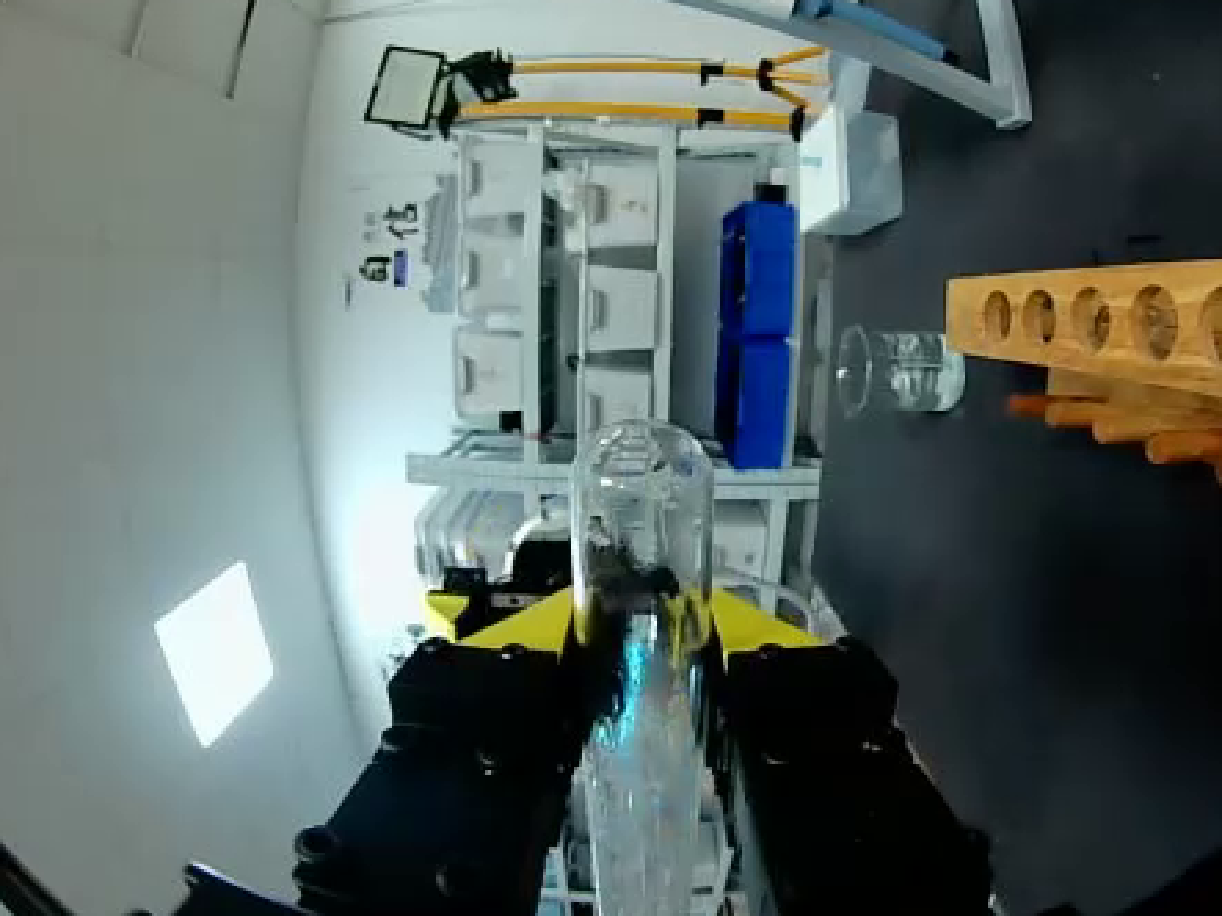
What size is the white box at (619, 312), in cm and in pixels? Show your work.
Actual size: about 24.2 cm
Edges: (619, 269), (619, 349)
Size in the image = 349 - 269 = 80 px
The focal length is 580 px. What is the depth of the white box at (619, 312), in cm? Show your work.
Depth = focal length * actual size / size in the image = 580 * 24.2 / 80 = 175.4 cm
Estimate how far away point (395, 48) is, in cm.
147.8
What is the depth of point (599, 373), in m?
1.80
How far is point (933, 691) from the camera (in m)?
0.37
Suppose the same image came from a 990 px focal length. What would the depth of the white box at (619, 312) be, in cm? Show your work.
Depth = focal length * actual size / size in the image = 990 * 24.2 / 80 = 299.5 cm
